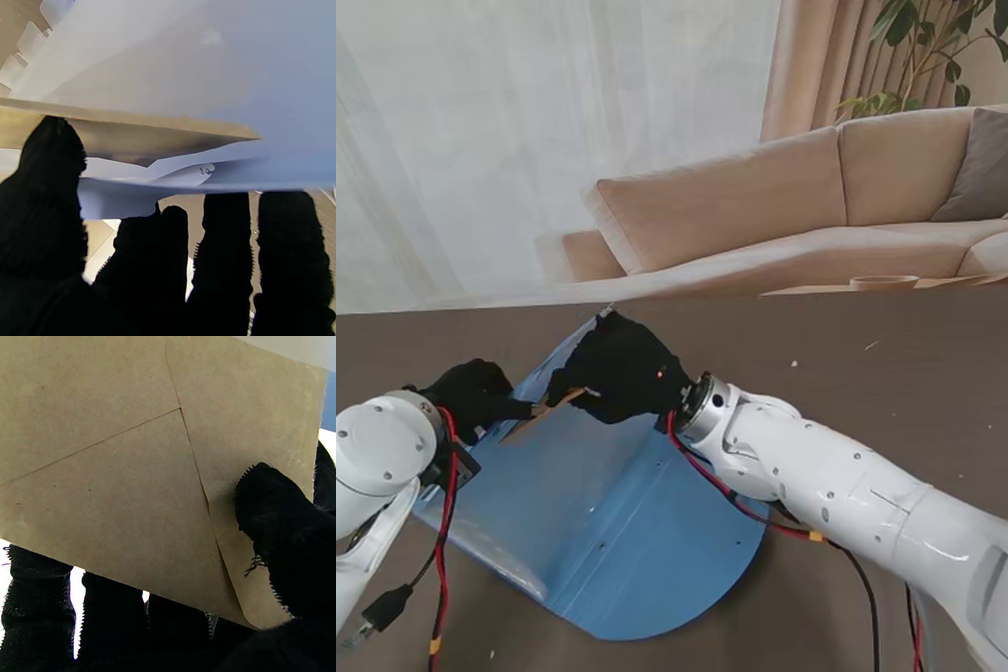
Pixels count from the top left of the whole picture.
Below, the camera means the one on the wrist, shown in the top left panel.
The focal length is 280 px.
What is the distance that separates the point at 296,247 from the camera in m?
0.109

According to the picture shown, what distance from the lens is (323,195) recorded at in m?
0.256

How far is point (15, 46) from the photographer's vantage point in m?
0.425

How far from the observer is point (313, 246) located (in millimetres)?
111
